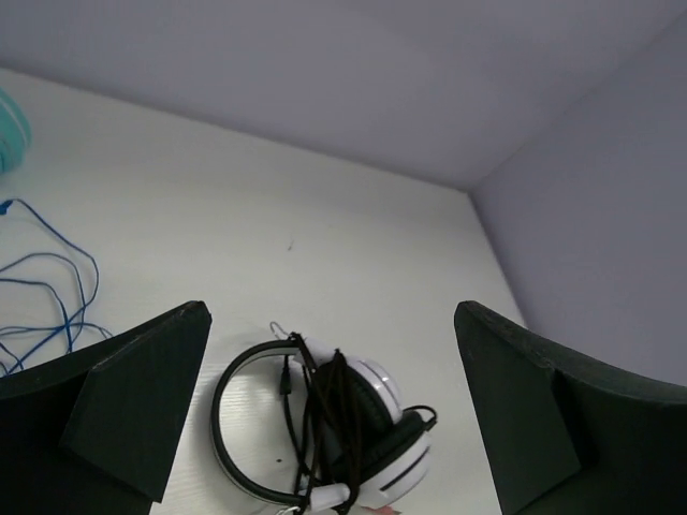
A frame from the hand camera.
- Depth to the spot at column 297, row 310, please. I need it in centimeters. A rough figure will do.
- Somewhere near 50 centimeters.
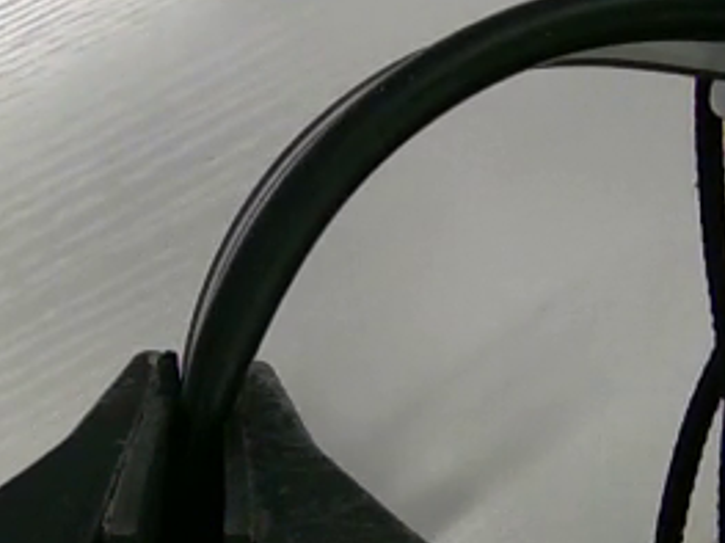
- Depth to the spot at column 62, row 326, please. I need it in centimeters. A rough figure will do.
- Somewhere near 27 centimeters.
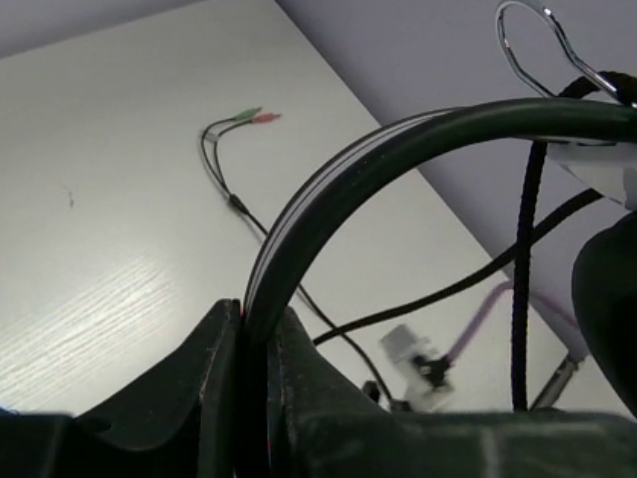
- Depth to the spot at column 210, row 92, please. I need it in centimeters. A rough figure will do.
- Somewhere near 76 centimeters.
